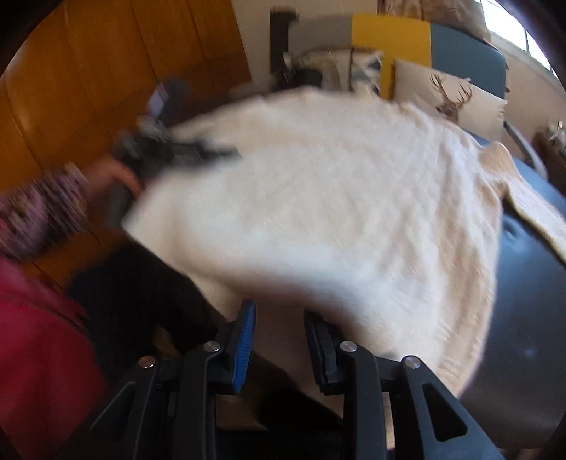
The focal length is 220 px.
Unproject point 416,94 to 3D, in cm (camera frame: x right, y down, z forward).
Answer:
(55.5, -61.6, 58.0)

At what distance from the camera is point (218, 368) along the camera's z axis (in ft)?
0.22

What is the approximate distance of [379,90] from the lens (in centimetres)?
66.9

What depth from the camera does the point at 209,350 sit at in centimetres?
7.1

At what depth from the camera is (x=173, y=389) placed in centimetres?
6.0

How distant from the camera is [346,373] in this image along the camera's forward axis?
0.07 m

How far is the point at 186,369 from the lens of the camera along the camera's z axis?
0.06 meters

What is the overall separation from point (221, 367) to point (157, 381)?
0.082 ft

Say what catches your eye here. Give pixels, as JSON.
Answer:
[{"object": "patterned sleeve", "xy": [38, 205]}]

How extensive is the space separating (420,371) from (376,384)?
0.069 feet

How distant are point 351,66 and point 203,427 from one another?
109.4 centimetres

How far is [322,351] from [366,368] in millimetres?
22

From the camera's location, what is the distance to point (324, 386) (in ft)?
0.21

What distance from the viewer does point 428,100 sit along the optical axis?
550 millimetres

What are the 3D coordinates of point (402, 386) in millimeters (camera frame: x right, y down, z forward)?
(43, 48, 55)
